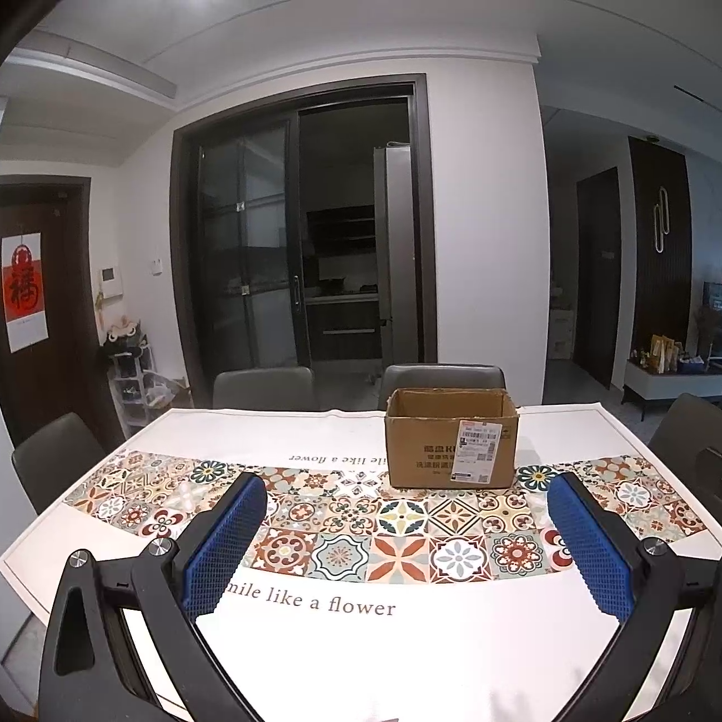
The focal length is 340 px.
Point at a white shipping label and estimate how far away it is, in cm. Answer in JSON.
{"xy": [478, 453], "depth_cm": 57.8}
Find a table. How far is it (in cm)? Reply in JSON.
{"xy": [411, 656], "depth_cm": 30.1}
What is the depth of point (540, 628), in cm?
31.6
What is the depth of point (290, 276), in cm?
171.7
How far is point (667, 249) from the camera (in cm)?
204.9
